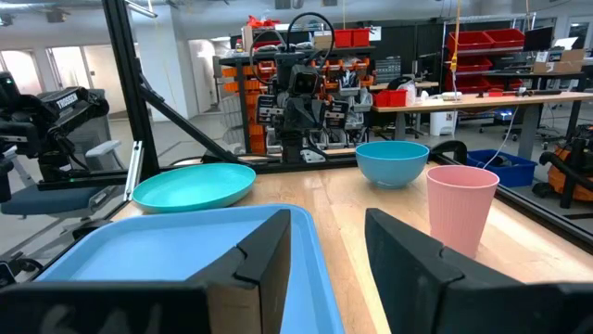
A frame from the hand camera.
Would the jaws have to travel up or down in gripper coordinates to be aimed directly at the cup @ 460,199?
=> Down
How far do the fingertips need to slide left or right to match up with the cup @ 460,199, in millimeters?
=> Right: 185 millimeters
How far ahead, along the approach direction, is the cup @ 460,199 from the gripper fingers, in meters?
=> 0.229 meters
